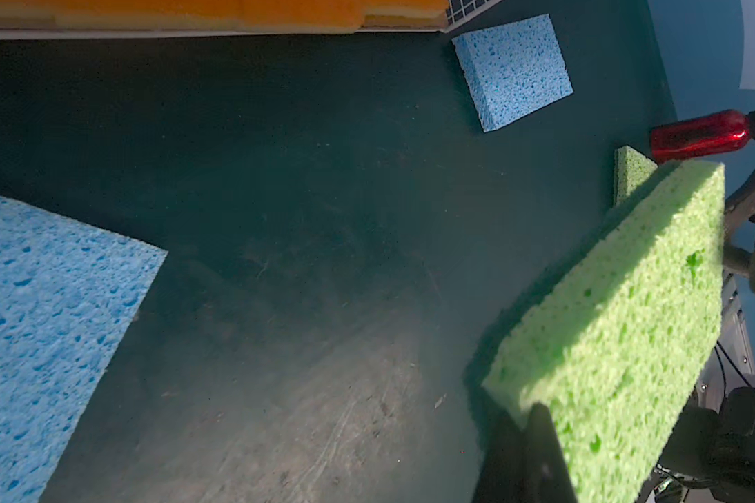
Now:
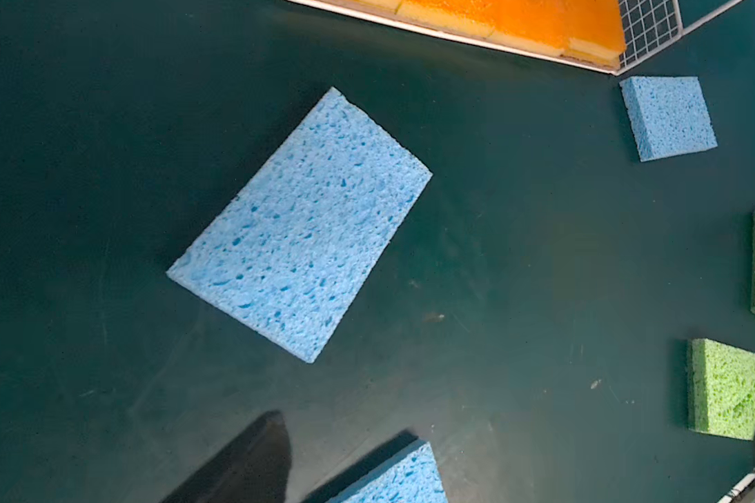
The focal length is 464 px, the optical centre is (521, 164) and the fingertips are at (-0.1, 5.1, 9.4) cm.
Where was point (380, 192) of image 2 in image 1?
[76, 308]
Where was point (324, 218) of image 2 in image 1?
out of view
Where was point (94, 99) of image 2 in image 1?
out of view
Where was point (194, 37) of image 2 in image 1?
out of view
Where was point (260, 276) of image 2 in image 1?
out of view
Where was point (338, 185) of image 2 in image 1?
out of view
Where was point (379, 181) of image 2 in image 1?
[72, 294]
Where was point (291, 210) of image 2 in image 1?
out of view
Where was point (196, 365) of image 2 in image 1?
out of view
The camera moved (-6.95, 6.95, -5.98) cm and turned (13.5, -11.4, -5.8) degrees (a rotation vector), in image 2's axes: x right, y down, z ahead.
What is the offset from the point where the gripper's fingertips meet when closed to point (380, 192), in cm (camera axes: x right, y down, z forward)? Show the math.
Match in image 1: (76, 308)
Lens distortion: small
With the camera's turn undone = (76, 308) rotated by (-13.5, 11.4, 5.8) degrees = (183, 365)
Shift in x = 183 − 380 = -197 px
Pixels from centre = 183 − 521 = -338 px
Depth = (focal length × move right − pixels from centre × move ahead) / shift = (464 × (-6.95) − (-338) × (-5.98)) / (-197) = (-3224.8 − 2021.24) / (-197) = -5246.04 / (-197) = 26.6 cm
Right of the camera = (x − centre x) × depth / focal length = (380 − 521) × 26.6 / 464 = -8.1 cm
Down from the camera = (y − centre y) × depth / focal length = (192 − 164) × 26.6 / 464 = 1.6 cm
From the fingertips = (right, down, depth) − fingertips = (-8.1, 1.6, 26.6) − (-0.1, 5.1, 9.4) = (-8.0, -3.5, 17.2) cm
Between the fingers? no
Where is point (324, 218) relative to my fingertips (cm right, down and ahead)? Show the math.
Match in image 1: out of view, so can't triangulate
Estimated depth ≈ 24.6 cm
Right of the camera ≈ -10.4 cm
Down from the camera ≈ 2.6 cm
From the fingertips = (right, down, depth) − fingertips = (-10.4, 2.6, 24.6) − (-0.1, 5.1, 9.4) = (-10.3, -2.5, 15.2) cm
Between the fingers? no
